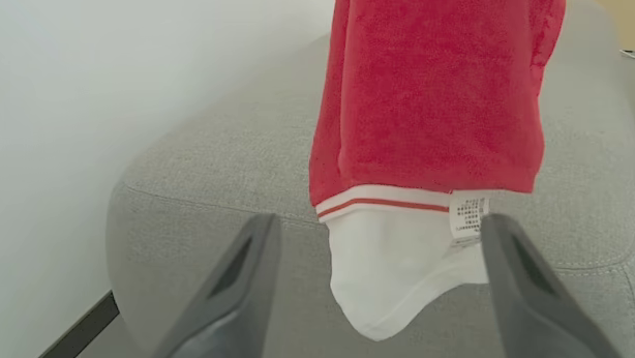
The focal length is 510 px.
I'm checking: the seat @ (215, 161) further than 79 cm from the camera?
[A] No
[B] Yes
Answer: A
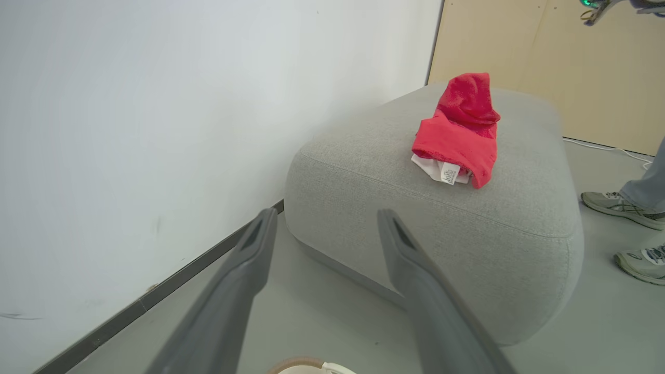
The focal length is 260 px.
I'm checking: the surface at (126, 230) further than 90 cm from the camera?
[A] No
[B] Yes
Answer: A
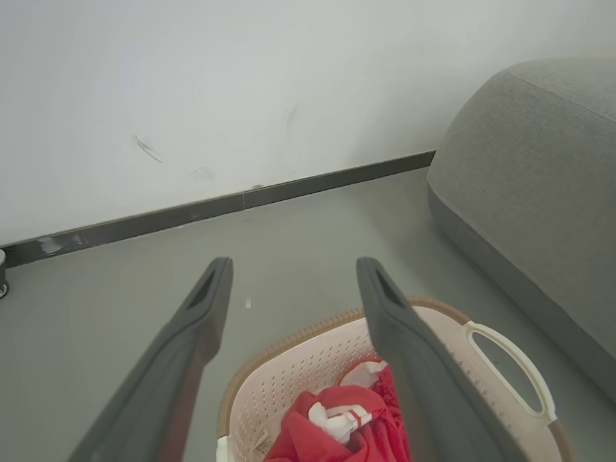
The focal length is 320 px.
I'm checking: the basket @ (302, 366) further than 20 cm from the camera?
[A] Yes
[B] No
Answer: A
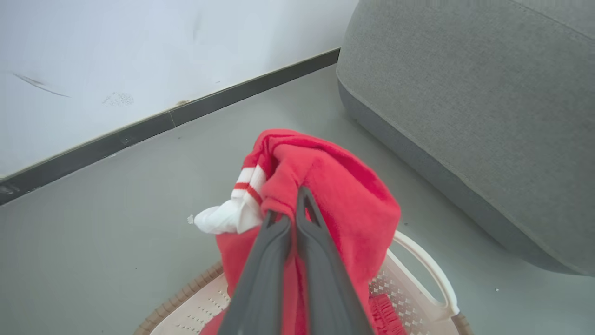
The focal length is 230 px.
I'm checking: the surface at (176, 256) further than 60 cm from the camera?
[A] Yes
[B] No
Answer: B
